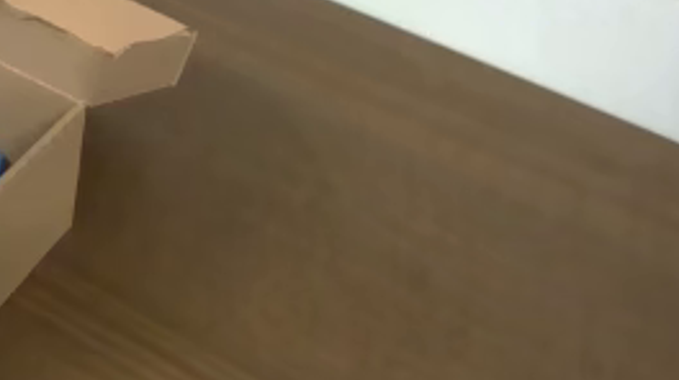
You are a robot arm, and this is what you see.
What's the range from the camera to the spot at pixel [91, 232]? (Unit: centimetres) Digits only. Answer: 49.2
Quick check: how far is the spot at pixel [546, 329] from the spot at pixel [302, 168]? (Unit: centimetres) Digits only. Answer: 18.5
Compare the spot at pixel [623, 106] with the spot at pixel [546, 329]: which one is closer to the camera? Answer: spot at pixel [546, 329]
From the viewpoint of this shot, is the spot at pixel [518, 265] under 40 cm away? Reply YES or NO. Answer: NO
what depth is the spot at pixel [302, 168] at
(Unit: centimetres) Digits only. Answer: 58.7
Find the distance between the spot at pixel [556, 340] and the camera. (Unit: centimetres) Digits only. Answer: 54.9
